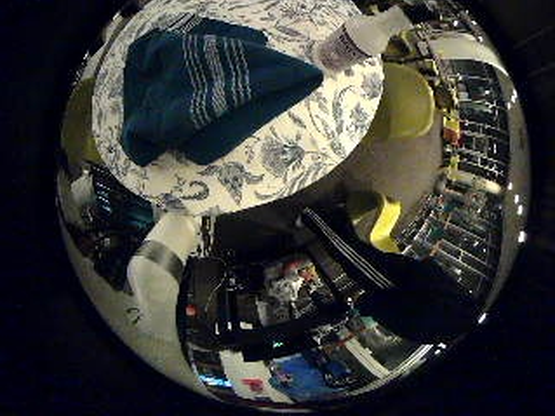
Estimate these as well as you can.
<question>How far does the camera sit from the spot at (373, 148), in inches?</question>
<answer>It's about 45.5 inches away.</answer>
<question>Distance from camera to the spot at (326, 190) minus distance to the spot at (327, 114): what is it, in inches?</question>
<answer>That's about 40.2 inches.</answer>
<question>Tell me if the spot at (256, 89) is beyond 2 inches from the camera. (yes/no)</question>
<answer>Yes.</answer>
